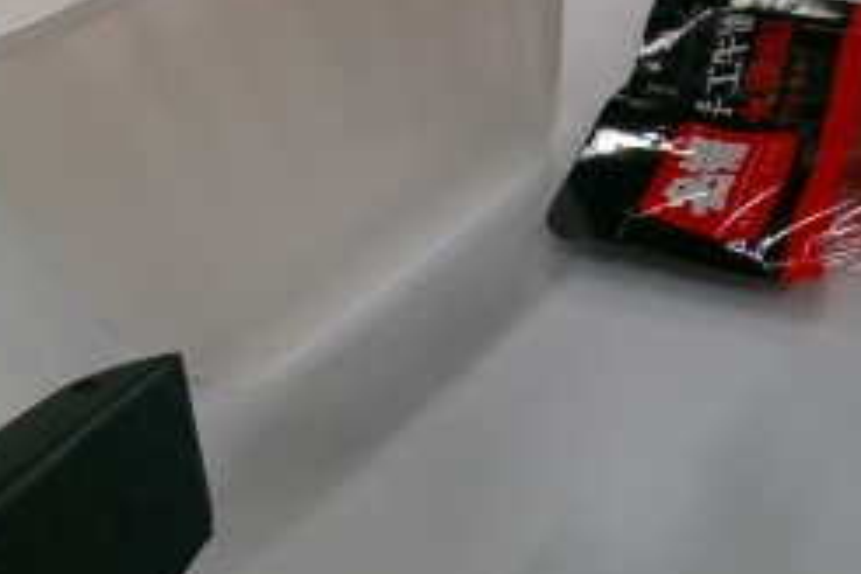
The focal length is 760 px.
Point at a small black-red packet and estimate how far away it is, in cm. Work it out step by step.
Pixel: (708, 173)
Edges: (612, 95), (847, 150)
Apparent size = √((847 - 612)² + (150 - 95)²) = 241 px
Physical size ≈ 6.7 cm
Distance from the camera = focal length · physical size / apparent size = 760 · 6.7 / 241 = 21.1 cm
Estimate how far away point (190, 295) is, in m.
0.159
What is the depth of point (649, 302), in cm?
18.6
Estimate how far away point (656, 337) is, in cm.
18.0
